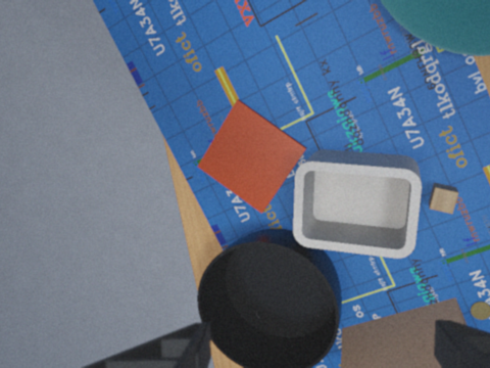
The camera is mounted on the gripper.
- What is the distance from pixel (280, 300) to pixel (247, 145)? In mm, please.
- around 162 millimeters
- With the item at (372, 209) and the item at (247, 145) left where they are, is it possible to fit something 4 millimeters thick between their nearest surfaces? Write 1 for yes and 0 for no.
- 1
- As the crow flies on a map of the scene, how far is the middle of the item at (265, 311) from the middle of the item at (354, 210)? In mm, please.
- around 129 millimeters
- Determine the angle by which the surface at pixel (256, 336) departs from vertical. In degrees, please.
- around 12 degrees
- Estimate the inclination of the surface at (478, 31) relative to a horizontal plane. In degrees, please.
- around 21 degrees
